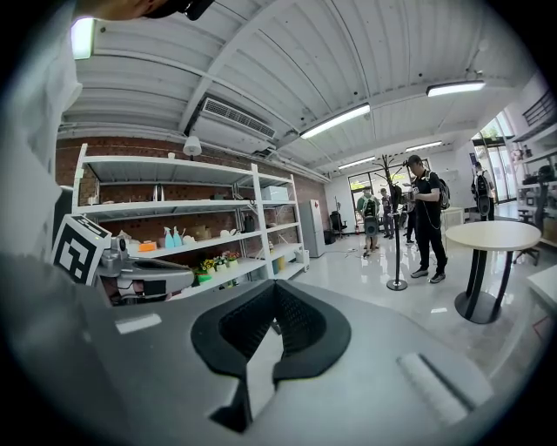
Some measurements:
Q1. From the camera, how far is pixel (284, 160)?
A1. It's 285.8 cm away.

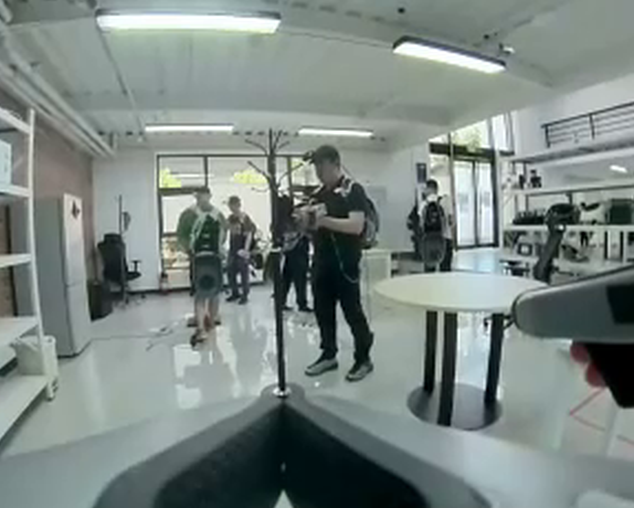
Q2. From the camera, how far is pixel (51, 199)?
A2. It's 233.8 cm away.

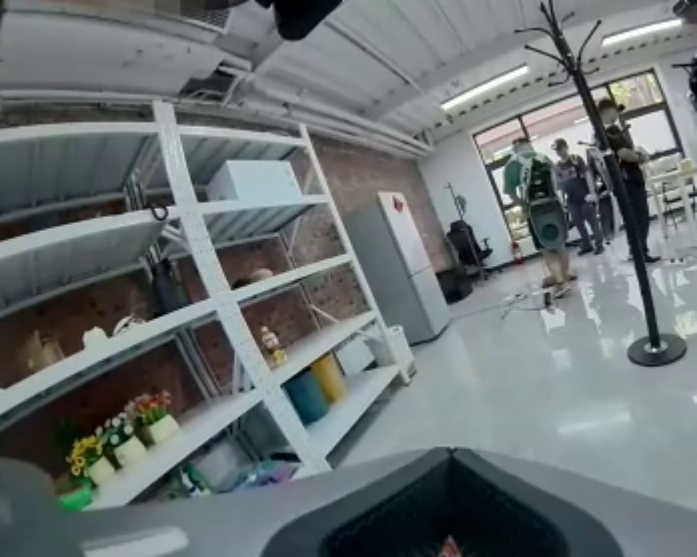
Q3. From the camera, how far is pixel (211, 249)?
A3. It's 135.1 cm away.

